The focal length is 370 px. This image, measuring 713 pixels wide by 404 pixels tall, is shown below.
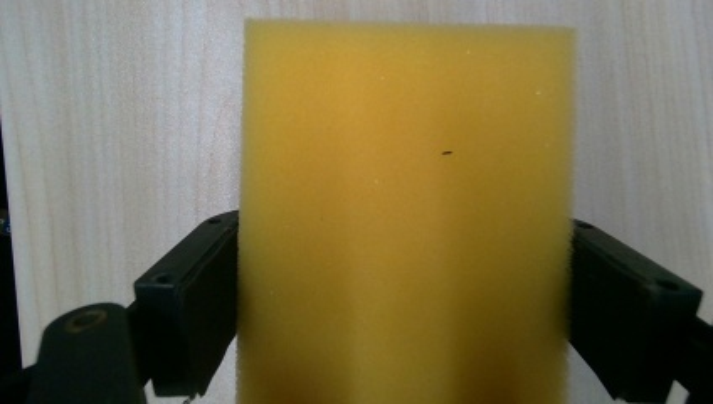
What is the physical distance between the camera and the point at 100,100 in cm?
11.0

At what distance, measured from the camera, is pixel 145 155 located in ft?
0.36

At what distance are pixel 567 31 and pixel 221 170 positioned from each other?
0.11 meters

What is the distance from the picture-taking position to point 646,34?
0.359 ft

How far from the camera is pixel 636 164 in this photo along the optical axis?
110 millimetres

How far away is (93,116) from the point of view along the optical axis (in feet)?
0.36

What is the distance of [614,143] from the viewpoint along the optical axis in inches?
4.32

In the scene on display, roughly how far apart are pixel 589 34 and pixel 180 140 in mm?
127

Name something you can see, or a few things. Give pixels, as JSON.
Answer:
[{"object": "yellow sponge", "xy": [407, 209]}]

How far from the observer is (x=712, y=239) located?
0.11 meters

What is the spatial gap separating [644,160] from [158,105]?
0.485 ft

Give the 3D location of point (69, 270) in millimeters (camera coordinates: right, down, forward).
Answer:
(-87, 21, 110)

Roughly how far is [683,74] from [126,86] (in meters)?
0.17

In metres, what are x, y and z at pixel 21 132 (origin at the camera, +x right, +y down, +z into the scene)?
(-0.101, -0.021, 0.110)

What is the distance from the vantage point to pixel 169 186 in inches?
4.33
